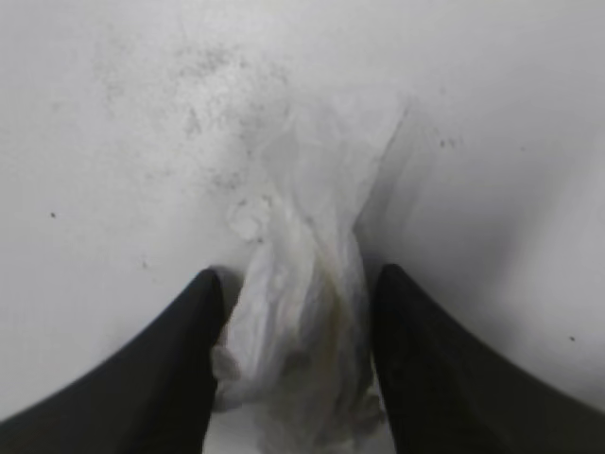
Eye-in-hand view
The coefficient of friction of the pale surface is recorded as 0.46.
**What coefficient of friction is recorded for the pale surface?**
The recorded coefficient of friction for the pale surface is 0.46.

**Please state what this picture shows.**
The picture shows two dark gripper fingers on either side of a crumpled, whitish, translucent piece of material above a pale, marked surface.

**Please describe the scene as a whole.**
The scene is a blurry close view of a pale grey surface scattered with dark specks and smudges. Two dark gripper fingers extend from the bottom of the view, with a wrinkled, translucent whitish material between them. The right side of the surface appears somewhat more shaded than the left.

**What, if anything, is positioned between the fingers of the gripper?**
A crumpled, whitish, translucent material.

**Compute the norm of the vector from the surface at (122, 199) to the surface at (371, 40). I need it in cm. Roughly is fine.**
7

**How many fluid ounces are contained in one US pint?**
16 US fluid ounces.

